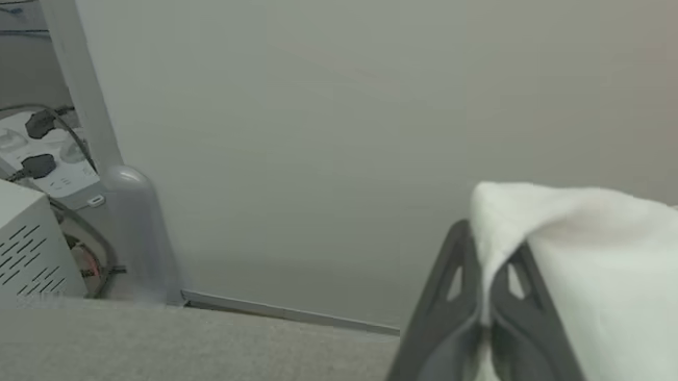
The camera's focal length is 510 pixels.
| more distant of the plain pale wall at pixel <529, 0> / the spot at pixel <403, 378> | The plain pale wall at pixel <529, 0> |
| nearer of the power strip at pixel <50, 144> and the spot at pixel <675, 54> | The spot at pixel <675, 54> |
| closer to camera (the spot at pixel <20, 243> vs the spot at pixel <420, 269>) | The spot at pixel <420, 269> |
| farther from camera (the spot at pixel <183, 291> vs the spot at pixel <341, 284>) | The spot at pixel <183, 291> |
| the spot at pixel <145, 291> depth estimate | 0.571 meters |
